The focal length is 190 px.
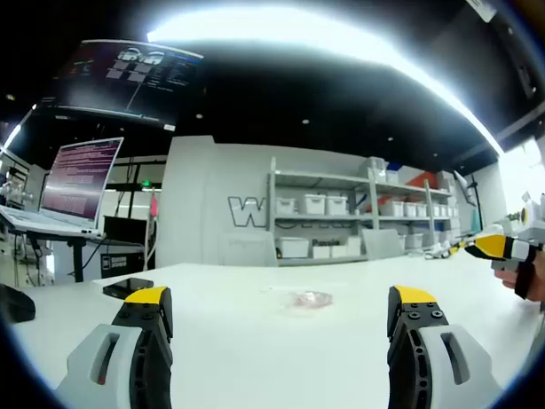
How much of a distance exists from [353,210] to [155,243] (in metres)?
3.19

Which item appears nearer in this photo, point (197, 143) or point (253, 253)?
point (253, 253)

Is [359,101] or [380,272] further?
[359,101]

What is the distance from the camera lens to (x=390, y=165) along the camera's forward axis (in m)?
3.59

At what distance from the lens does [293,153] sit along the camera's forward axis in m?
3.23

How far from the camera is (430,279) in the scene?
15.21 inches

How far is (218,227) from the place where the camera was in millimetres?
2742

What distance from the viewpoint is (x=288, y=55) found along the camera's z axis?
5.103 ft

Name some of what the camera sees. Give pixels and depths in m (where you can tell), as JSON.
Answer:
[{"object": "white bench", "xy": [258, 349], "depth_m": 0.181}, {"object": "small clear resealable plastic bag", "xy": [310, 298]}]

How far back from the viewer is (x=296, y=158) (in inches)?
126.66

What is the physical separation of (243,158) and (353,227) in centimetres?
222.2

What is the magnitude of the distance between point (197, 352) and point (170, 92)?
613 millimetres

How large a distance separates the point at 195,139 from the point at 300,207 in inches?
80.04

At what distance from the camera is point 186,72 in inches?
18.18

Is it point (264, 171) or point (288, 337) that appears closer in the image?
point (288, 337)

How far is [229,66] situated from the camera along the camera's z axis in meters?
1.69

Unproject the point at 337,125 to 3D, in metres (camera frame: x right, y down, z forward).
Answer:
(1.004, -1.232, 2.628)

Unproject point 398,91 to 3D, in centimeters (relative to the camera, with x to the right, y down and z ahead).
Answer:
(166.8, -152.9, 177.2)
